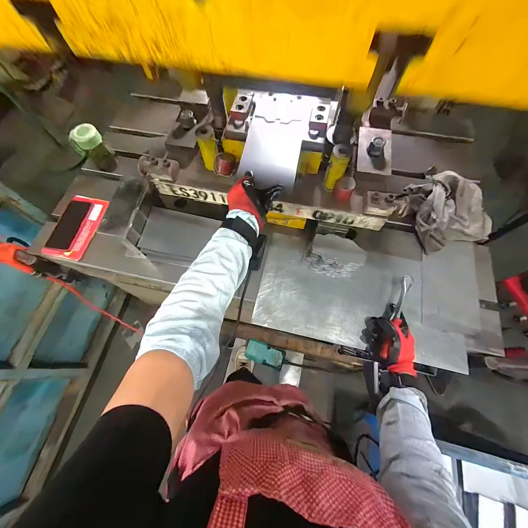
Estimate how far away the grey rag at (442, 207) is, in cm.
65.2
